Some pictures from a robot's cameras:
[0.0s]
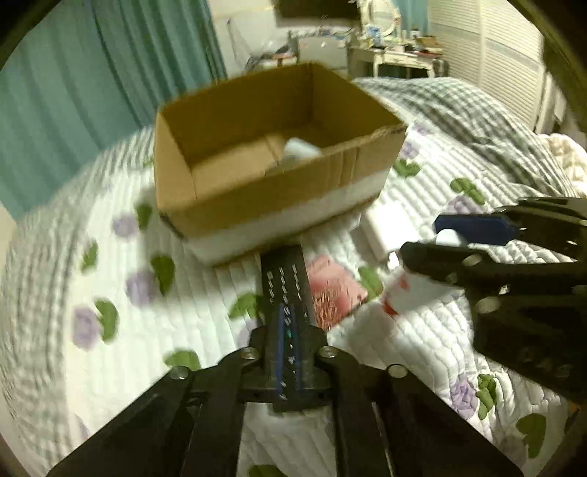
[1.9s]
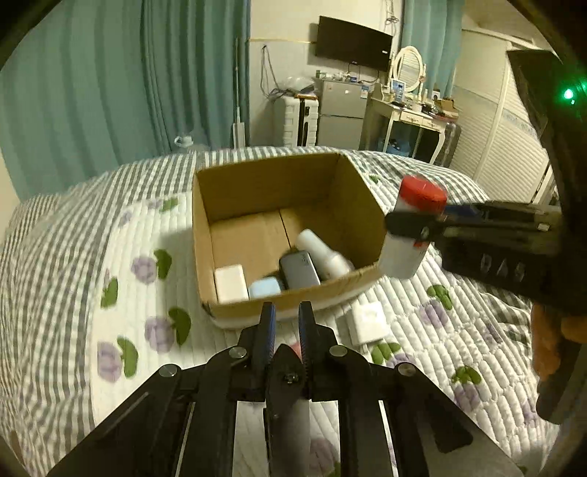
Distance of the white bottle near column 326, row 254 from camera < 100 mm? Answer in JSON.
{"value": false}
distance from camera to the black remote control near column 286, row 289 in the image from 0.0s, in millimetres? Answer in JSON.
{"value_mm": 195}
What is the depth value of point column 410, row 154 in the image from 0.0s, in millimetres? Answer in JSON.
{"value_mm": 254}
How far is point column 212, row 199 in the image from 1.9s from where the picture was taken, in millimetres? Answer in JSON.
{"value_mm": 318}
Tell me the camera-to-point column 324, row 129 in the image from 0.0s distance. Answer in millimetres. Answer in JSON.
{"value_mm": 303}
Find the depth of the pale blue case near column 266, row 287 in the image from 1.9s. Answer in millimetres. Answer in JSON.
{"value_mm": 281}
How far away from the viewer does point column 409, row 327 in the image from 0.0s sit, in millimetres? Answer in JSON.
{"value_mm": 173}
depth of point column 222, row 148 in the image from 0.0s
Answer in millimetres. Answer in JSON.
{"value_mm": 302}
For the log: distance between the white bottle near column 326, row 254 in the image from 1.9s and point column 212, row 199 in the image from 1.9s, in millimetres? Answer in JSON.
{"value_mm": 182}
